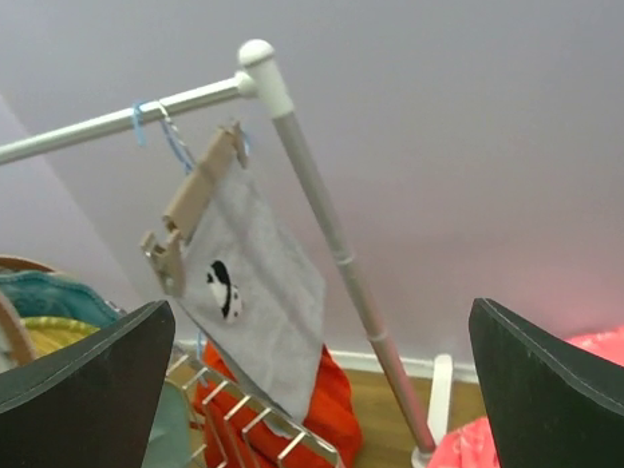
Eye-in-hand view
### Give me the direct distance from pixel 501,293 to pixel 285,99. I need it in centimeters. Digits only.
44.9

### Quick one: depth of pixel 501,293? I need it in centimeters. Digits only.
73.3

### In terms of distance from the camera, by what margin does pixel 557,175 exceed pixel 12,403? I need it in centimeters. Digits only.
51.8

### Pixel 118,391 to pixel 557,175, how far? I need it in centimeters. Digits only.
59.5

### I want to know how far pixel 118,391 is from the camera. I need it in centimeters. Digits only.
11.5

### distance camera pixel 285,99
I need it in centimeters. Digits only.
45.7

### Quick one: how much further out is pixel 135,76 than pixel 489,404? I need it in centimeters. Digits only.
65.9

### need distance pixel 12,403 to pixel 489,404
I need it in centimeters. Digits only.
10.3

